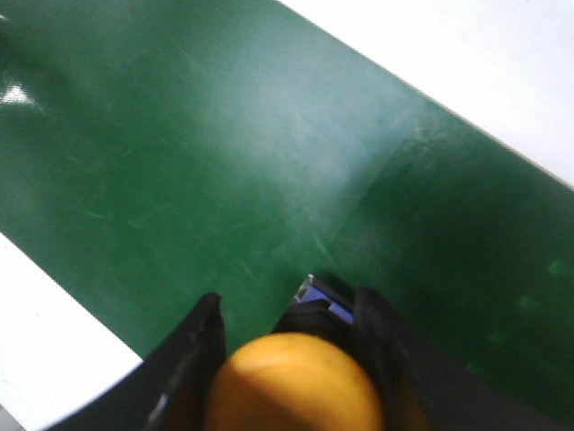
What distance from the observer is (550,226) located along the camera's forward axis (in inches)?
5.55

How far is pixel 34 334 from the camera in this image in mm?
295

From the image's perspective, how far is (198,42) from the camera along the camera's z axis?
17.3cm

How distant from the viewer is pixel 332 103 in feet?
0.520

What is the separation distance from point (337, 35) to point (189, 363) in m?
0.188

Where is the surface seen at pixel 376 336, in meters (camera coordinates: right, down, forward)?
(0.018, 0.025, 0.093)

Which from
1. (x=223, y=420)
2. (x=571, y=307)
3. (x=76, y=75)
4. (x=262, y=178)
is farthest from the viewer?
(x=76, y=75)

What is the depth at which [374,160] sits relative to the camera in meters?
0.156

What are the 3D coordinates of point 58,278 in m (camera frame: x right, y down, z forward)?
(-0.101, 0.028, 0.199)

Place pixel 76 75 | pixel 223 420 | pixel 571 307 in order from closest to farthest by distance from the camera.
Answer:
pixel 223 420 → pixel 571 307 → pixel 76 75

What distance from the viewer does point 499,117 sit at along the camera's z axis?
0.208 m

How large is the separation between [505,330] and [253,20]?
13.8 centimetres

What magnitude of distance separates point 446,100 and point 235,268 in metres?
0.128

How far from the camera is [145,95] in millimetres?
181

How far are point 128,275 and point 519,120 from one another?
187mm

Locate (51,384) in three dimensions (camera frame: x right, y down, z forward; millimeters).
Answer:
(-152, 109, 294)

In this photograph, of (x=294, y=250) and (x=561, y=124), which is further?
(x=561, y=124)

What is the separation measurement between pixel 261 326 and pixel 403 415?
0.331 feet

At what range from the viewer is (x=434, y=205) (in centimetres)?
15.0

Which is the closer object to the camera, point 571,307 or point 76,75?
point 571,307

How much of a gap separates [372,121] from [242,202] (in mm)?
57

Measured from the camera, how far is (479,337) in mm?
150

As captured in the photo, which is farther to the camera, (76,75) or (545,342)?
(76,75)
